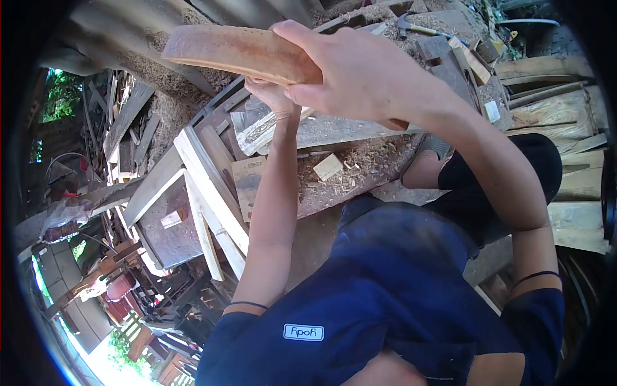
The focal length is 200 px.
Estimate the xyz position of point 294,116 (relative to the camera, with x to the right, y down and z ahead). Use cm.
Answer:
(-2.8, -11.3, 26.9)

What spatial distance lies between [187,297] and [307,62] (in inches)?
73.78

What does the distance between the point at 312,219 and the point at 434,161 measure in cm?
98.7

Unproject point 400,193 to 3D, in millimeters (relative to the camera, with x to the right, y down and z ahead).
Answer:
(552, -8, 1194)

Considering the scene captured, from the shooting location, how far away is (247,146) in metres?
0.452

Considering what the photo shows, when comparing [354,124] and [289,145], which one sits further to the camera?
[354,124]

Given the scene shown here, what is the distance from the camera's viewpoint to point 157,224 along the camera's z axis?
2.706 ft

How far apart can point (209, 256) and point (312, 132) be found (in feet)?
2.294

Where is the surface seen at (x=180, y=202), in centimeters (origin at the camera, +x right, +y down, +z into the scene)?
(-59.9, 3.3, 74.1)

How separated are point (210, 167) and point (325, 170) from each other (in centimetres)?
37.0

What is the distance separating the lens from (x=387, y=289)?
17.1 cm

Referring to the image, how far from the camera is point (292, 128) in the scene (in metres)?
0.276

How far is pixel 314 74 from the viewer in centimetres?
15.1

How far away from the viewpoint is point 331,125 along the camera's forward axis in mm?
425

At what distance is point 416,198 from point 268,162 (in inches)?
45.32

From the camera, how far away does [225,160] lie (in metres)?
0.592

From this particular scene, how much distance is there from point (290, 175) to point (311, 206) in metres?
0.356

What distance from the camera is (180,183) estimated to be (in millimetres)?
704

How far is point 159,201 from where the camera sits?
77.5 cm
